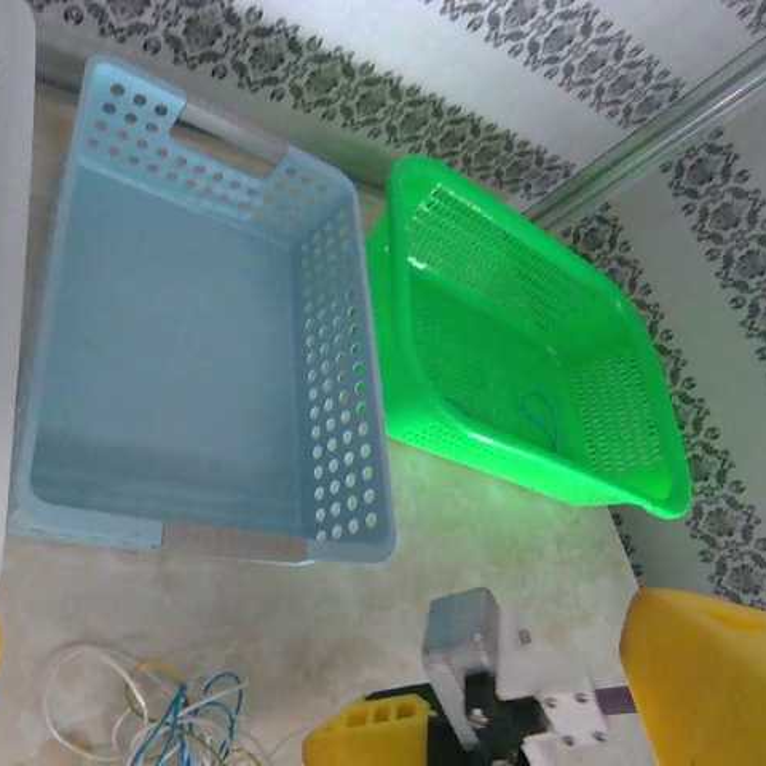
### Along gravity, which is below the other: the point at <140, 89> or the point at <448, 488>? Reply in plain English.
Of the point at <140, 89> and the point at <448, 488>, the point at <448, 488> is lower.

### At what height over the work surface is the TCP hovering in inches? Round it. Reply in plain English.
The tool tip's height over the work surface is 10 in.

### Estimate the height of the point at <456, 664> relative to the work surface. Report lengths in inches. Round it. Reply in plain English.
Relative to the work surface, the height of the point at <456, 664> is 8 in.

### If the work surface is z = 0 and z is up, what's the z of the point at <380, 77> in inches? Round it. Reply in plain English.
The point at <380, 77> is 3 in above the work surface.

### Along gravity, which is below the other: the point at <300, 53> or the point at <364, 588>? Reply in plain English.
The one that's lower is the point at <364, 588>.

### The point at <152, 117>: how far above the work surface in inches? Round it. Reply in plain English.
Measured up from the work surface, the point at <152, 117> is at 2 in.

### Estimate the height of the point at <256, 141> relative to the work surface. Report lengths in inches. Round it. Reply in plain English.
Relative to the work surface, the height of the point at <256, 141> is 3 in.

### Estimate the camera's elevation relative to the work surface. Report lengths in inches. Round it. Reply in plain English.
The camera is 14 in above the work surface.

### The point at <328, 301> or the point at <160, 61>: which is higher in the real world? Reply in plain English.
Of the point at <328, 301> and the point at <160, 61>, the point at <328, 301> is higher.

